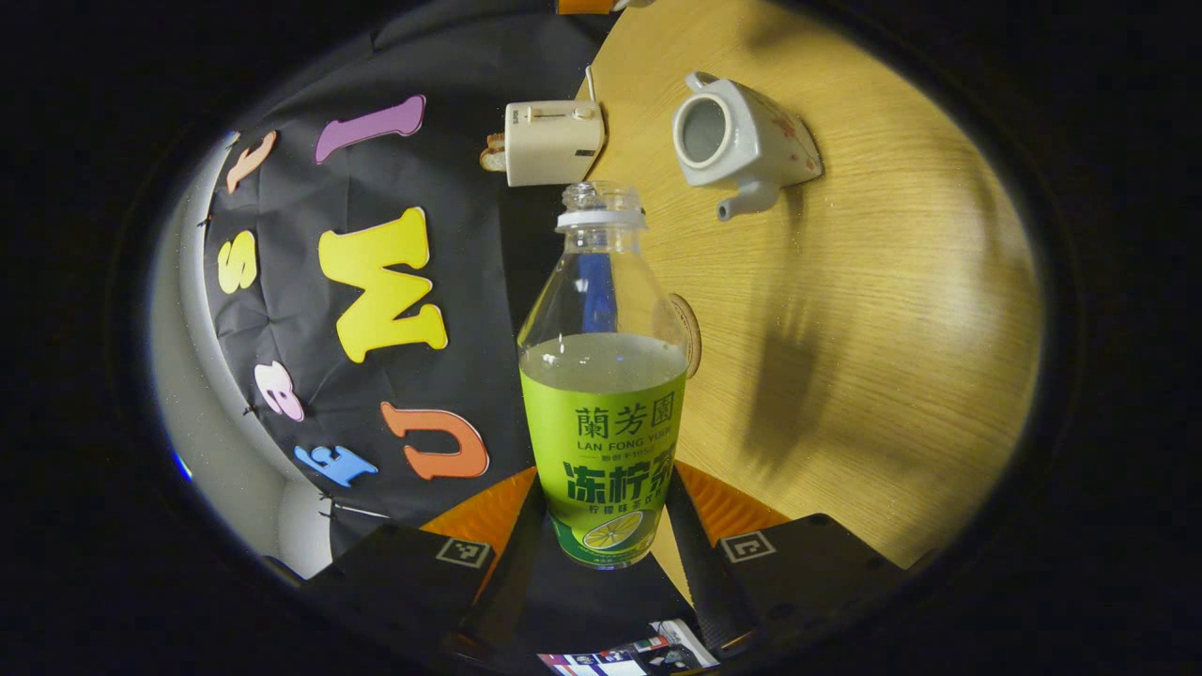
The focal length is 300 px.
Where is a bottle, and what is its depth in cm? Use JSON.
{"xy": [603, 362], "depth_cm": 8.0}
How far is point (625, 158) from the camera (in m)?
0.353
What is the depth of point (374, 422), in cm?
59.3
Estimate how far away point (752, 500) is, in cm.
8.9
